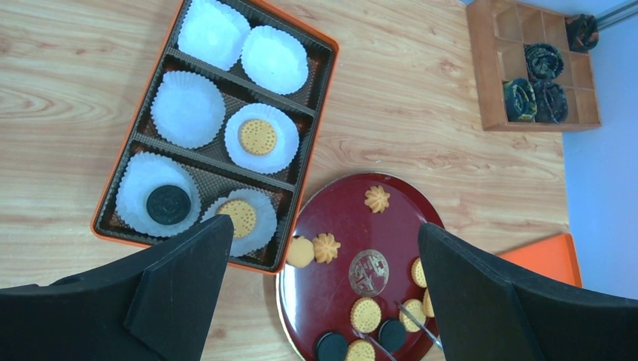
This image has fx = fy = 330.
Suppose the black cookie at (169, 201) gets nudged to the left in the picture; would it end up more centred? no
If the items were numbered upward starting from the bottom of the picture, which of the golden cookie at (258, 135) or the black cookie at (169, 201) gets the smaller number? the black cookie
